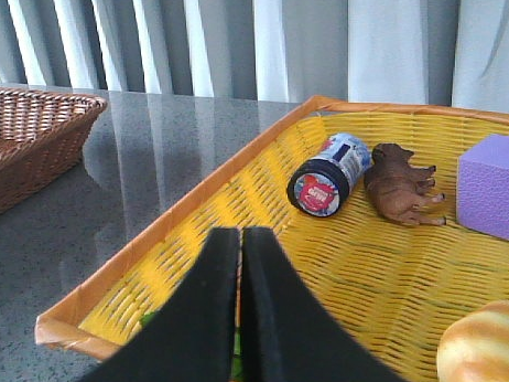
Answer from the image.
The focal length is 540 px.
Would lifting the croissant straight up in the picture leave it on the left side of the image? no
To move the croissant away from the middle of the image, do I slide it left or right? right
